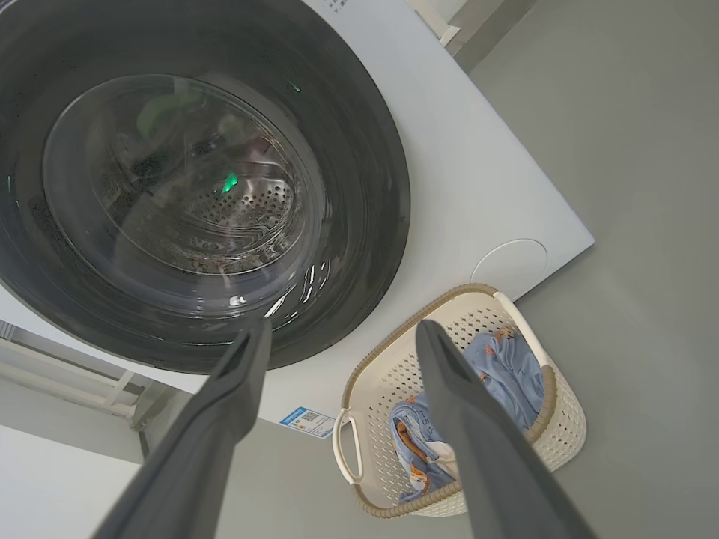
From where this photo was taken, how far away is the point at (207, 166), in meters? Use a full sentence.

The point at (207, 166) appears at a camera distance of 0.405 m.

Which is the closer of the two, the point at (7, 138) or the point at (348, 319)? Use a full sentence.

Comparing the point at (7, 138) with the point at (348, 319), the nearer to the camera is the point at (7, 138).

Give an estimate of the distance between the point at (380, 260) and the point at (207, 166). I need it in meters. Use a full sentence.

From the point at (380, 260) to the point at (207, 166) it is 0.222 m.

